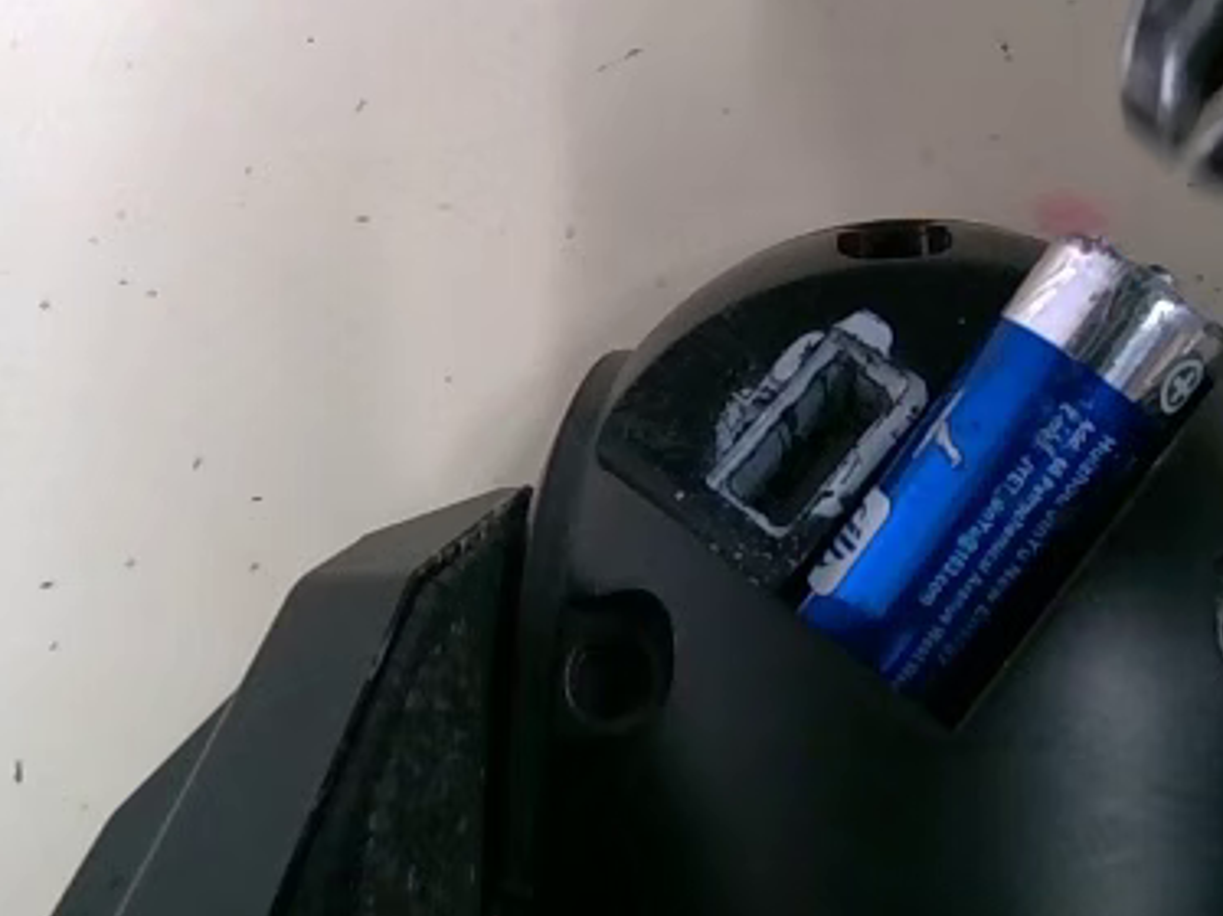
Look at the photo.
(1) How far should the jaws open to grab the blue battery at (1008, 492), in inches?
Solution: Maybe 0.5in.
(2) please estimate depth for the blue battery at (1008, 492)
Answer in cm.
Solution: 8.1cm, roughly.
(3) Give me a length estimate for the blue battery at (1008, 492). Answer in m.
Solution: Probably 0.031m.
